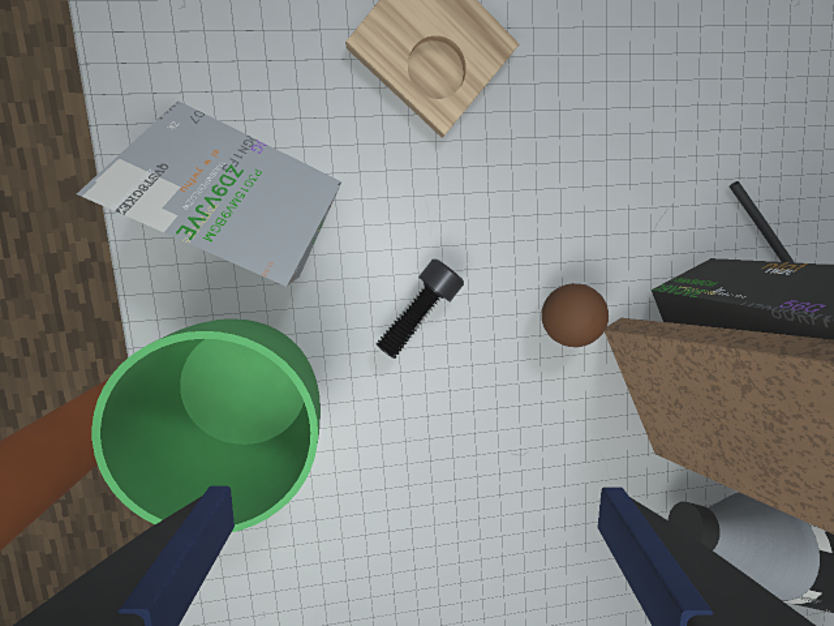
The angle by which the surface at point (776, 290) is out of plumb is 0 degrees.
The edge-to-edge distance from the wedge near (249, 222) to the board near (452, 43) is 5.9 centimetres.
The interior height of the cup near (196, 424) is 7.3 centimetres.
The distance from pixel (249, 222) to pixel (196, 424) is 13.1 centimetres.
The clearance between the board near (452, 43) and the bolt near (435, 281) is 7.2 centimetres.
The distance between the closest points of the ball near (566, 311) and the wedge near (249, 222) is 14.3 centimetres.
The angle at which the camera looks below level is 78 degrees.
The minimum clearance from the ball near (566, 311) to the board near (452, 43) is 11.5 centimetres.
